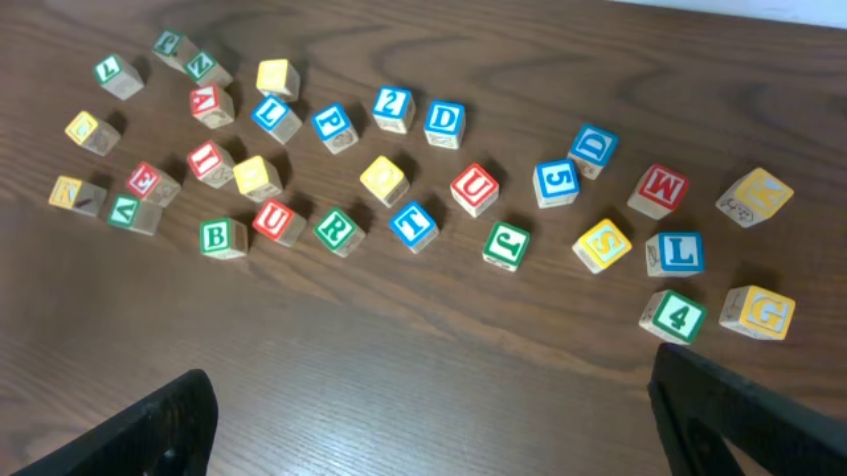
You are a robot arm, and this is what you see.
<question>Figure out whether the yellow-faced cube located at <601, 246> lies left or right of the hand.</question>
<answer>right</answer>
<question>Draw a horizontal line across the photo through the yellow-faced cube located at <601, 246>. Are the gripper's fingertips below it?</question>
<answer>yes</answer>
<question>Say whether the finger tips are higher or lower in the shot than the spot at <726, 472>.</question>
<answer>higher</answer>
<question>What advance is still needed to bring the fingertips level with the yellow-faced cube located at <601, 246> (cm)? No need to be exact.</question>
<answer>23</answer>
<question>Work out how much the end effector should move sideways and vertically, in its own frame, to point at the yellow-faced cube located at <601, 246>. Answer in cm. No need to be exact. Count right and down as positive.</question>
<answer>14, 7</answer>
